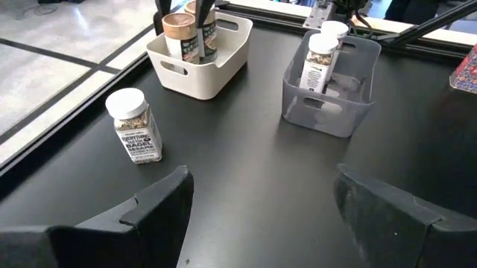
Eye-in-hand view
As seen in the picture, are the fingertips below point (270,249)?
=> No.
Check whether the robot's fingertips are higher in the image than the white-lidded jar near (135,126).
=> No.
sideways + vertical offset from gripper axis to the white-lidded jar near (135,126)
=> It's 14.4 centimetres to the left and 3.7 centimetres down in the gripper's frame.
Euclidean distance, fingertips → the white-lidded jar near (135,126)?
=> The white-lidded jar near (135,126) is 24.4 centimetres away.
